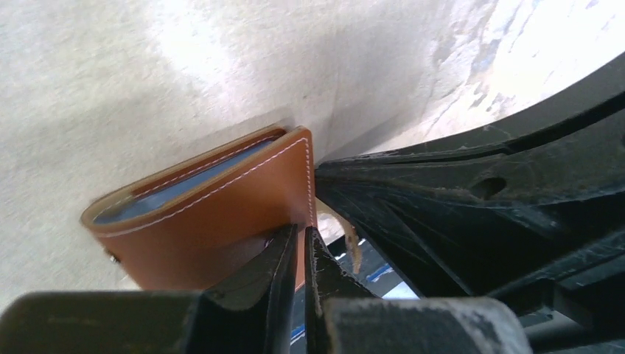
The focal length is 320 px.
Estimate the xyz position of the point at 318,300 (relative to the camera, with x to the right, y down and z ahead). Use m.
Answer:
(0.000, 0.026, 0.067)

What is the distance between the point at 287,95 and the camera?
0.118 m

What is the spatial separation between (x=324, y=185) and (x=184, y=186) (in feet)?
0.189

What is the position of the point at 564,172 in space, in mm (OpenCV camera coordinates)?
(57, -2, 73)

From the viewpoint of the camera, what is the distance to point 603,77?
0.277ft

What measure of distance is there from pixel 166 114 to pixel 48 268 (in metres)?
0.064

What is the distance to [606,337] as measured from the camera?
7.8 cm

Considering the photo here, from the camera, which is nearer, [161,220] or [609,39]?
[161,220]

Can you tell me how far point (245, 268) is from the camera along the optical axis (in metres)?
0.093

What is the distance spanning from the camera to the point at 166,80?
9.0cm

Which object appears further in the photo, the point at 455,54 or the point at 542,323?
the point at 455,54

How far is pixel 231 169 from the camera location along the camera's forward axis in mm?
108

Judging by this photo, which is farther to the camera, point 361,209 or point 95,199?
point 361,209

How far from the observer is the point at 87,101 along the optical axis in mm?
82

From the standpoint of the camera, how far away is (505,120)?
0.104 m

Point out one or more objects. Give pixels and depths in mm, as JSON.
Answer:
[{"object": "grey-blue strip", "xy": [184, 185], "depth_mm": 107}]

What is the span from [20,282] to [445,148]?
14.5 cm

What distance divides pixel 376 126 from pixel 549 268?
0.321 feet
